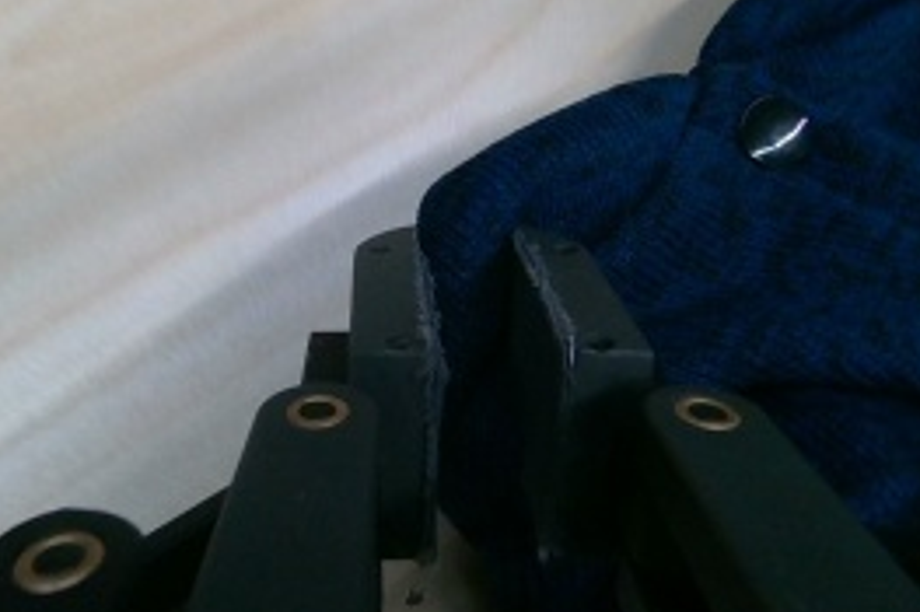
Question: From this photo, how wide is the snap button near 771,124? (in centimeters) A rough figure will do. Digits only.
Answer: 1

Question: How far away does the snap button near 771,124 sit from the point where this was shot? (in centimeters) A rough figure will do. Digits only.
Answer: 12

